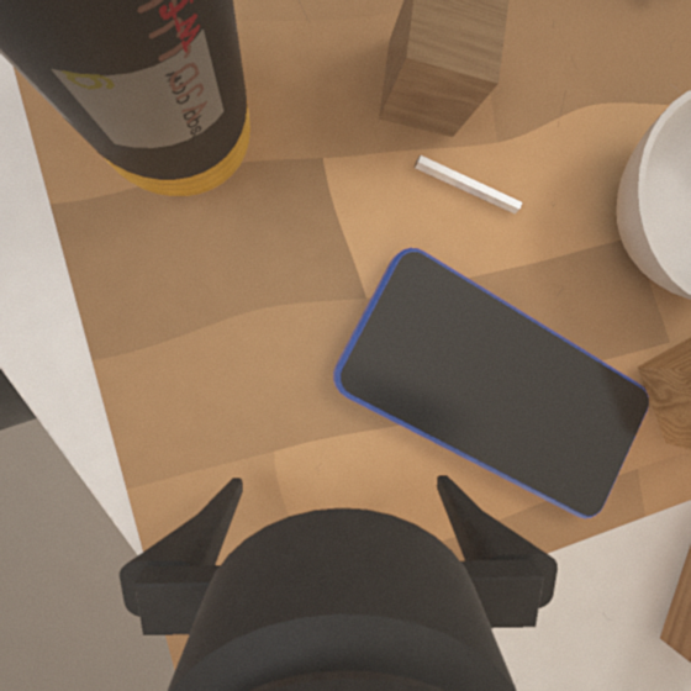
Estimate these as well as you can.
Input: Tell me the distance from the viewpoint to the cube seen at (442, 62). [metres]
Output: 0.123 metres
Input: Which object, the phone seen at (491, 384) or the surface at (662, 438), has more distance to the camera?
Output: The surface at (662, 438)
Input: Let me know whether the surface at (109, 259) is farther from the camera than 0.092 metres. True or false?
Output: True
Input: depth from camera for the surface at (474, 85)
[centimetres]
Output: 12.9 centimetres
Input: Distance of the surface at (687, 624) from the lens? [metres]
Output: 0.177 metres
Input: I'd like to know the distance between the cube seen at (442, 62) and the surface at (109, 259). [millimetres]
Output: 139 millimetres
